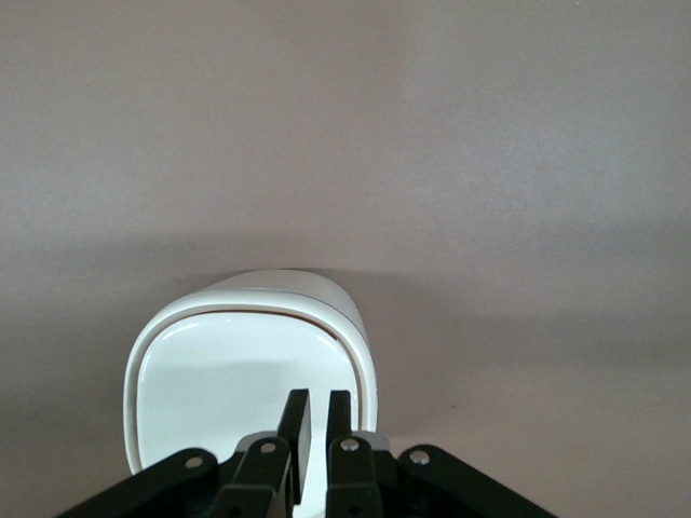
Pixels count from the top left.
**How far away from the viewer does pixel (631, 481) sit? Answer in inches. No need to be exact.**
Close to 14 inches.

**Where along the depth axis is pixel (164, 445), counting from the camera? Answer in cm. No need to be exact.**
Its depth is about 21 centimetres.

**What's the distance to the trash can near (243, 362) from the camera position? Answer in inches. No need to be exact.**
It's roughly 8 inches from the lens.

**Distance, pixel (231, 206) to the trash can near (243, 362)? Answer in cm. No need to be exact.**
That's roughly 16 centimetres.

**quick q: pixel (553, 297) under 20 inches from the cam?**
Yes

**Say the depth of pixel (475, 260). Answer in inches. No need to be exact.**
Maybe 13 inches.

